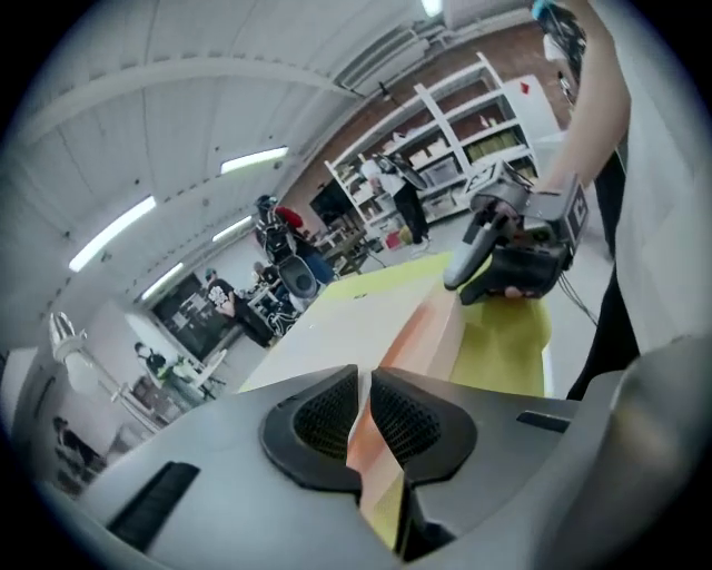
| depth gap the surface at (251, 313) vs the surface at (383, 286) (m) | 2.02 |
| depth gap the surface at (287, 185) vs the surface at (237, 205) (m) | 0.56 |
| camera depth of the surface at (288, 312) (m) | 2.87 |
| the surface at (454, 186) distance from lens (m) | 2.22 |
